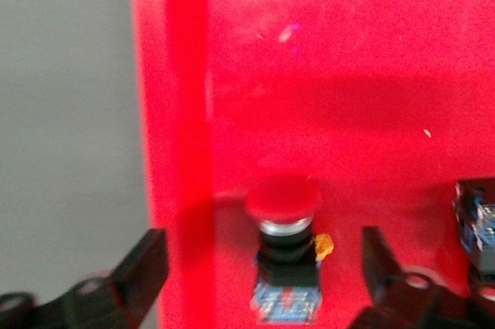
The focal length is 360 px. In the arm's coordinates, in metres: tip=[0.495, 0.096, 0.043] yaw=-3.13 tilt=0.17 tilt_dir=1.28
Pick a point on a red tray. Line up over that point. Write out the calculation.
Red tray: pixel (377, 43)
Where the gripper would land: (270, 230)
Error right in the picture ~ 0.054 m
Error up in the picture ~ 0.091 m
Picture right, in the arm's axes = (cos(yaw), sin(yaw)) = (cos(-3.13), sin(-3.13)) = (-1.000, -0.012)
Picture up, in the arm's axes = (-sin(yaw), cos(yaw)) = (0.012, -1.000)
Move = error right * picture right + error up * picture up = 0.054 * (-1.000, -0.012) + 0.091 * (0.012, -1.000) = (-0.053, -0.092) m
Goal = tip + move = (0.495, 0.096) + (-0.053, -0.092) = (0.442, 0.004) m
Distance to move = sqrt((-0.053)**2 + (-0.092)**2) = 0.106 m
Lined up already (within 0.02 m)? 0.106 >= 0.02, so no
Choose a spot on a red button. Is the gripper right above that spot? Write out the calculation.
Red button: pixel (282, 197)
Where the gripper would land: (270, 230)
Error right in the picture ~ 0.006 m
Error up in the picture ~ 0.010 m
Picture right, in the arm's axes = (cos(yaw), sin(yaw)) = (cos(-3.13), sin(-3.13)) = (-1.000, -0.012)
Picture up, in the arm's axes = (-sin(yaw), cos(yaw)) = (0.012, -1.000)
Move = error right * picture right + error up * picture up = 0.006 * (-1.000, -0.012) + 0.010 * (0.012, -1.000) = (-0.006, -0.010) m
Goal = tip + move = (0.495, 0.096) + (-0.006, -0.010) = (0.489, 0.086) m
Distance to move = sqrt((-0.006)**2 + (-0.010)**2) = 0.012 m
Lined up (within 0.02 m)? 0.012 < 0.02, so yes
